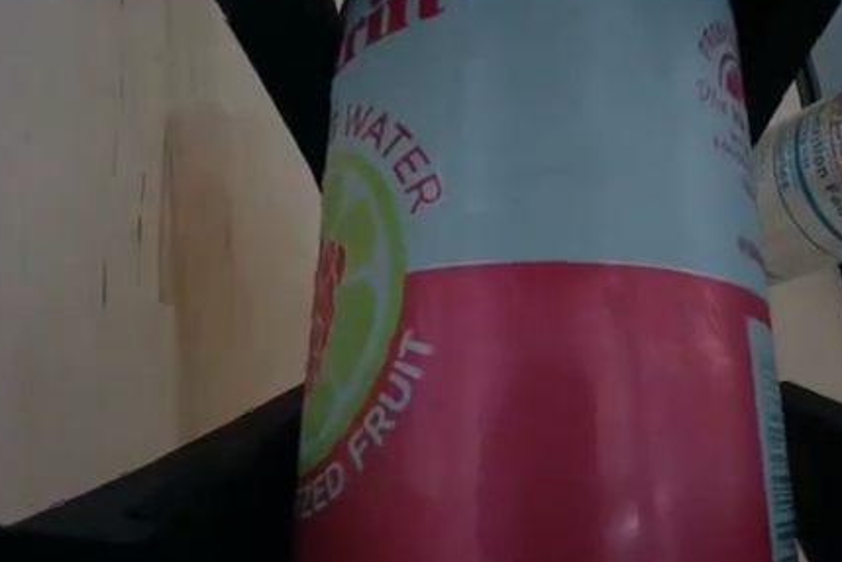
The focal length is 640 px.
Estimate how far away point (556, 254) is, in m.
0.068
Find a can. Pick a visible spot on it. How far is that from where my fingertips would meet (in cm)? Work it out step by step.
Where the fingertips would meet: pixel (567, 411), depth ≈ 11.0 cm
Can: pixel (540, 504), depth ≈ 6.2 cm
Ahead = object depth - fingertip depth = 6.2 - 11.0 = -4.8 cm
Right of the fingertips ≈ -0.7 cm
Down from the fingertips ≈ 0.1 cm
Straight-line distance = √(ahead² + right² + down²) = √((-4.8)² + (-0.7)² + 0.1²) = 4.9 cm
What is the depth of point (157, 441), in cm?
20.6
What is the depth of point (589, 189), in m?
0.070
